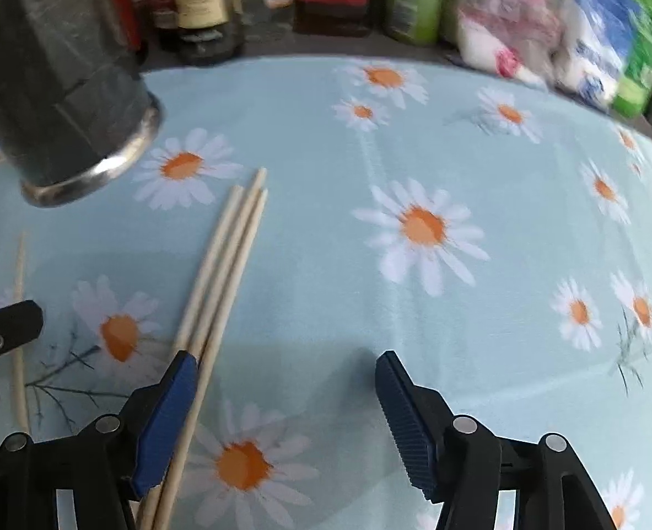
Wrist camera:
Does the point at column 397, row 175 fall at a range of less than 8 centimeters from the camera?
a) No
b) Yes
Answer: a) No
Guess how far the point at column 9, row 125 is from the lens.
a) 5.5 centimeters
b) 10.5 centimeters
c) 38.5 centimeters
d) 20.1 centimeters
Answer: b) 10.5 centimeters
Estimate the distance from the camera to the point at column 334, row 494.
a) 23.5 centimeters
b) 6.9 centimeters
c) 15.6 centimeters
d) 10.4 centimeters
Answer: d) 10.4 centimeters
